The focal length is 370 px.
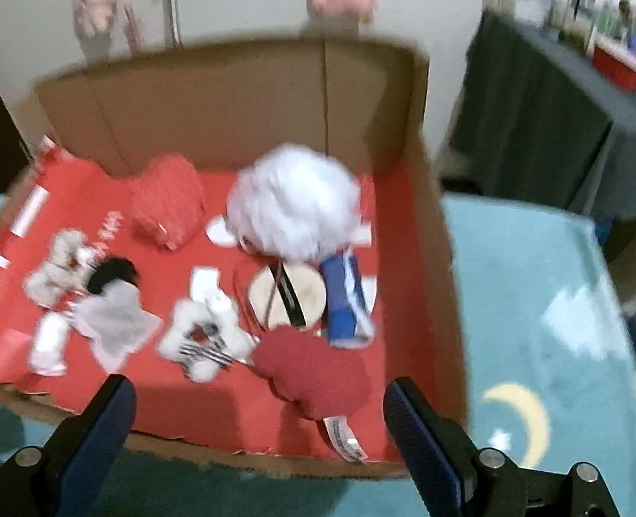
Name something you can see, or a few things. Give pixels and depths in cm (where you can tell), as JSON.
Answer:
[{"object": "dark red plush", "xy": [314, 372], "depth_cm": 19.6}, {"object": "white mesh pouf", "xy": [291, 204]}, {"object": "checked bow", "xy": [203, 333], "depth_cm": 23.3}, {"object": "red net sponge", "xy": [167, 198]}]

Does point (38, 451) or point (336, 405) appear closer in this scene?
point (38, 451)

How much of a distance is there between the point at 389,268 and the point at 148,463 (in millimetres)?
212

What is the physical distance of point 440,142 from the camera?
1258mm

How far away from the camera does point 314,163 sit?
0.25 m

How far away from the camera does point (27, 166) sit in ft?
4.21

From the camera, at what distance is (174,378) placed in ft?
0.71

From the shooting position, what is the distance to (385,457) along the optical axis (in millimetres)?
190

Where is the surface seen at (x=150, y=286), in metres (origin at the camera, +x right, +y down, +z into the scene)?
(-0.127, 0.021, 0.263)

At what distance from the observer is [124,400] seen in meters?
0.09

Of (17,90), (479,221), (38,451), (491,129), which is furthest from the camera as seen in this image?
(17,90)

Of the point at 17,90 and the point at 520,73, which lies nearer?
the point at 520,73

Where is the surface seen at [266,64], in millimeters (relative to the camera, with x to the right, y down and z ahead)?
(-35, -153, 262)

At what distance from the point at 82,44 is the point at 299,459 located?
54.92 inches

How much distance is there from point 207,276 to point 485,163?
0.97m

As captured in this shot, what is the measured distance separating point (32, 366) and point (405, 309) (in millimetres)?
267

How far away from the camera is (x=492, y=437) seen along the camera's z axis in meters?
0.20

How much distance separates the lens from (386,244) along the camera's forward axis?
0.29 meters
